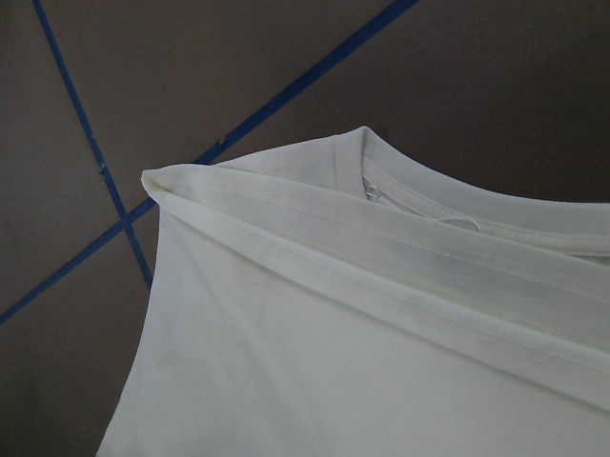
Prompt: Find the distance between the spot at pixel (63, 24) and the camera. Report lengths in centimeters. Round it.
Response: 44 centimetres

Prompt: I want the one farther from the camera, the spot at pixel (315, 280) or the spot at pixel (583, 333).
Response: the spot at pixel (315, 280)

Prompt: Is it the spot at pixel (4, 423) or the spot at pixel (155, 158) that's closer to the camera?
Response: the spot at pixel (155, 158)

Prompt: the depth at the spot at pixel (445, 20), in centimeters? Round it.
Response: 27 centimetres

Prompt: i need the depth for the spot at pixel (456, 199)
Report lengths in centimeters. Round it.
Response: 27 centimetres

